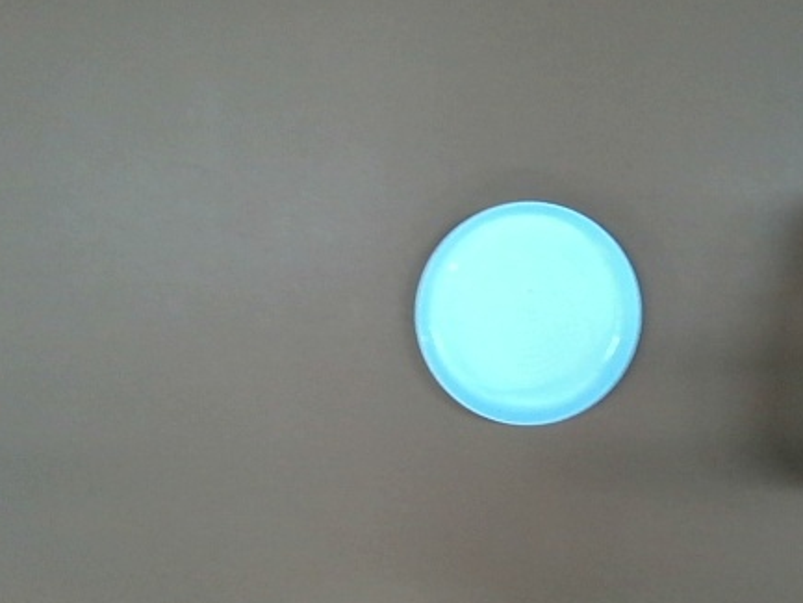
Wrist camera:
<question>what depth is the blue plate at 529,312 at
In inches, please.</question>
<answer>It's 24in away.</answer>
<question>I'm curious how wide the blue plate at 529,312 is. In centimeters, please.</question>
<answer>19cm, roughly.</answer>
